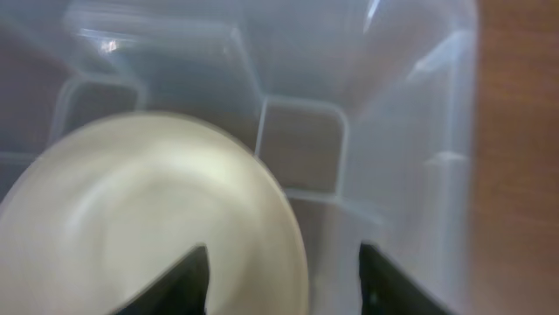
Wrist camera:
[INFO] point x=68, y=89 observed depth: 10.1 inches
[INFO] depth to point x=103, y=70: 10.1 inches
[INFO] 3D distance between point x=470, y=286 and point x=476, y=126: 5.2 inches
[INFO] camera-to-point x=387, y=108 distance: 9.8 inches
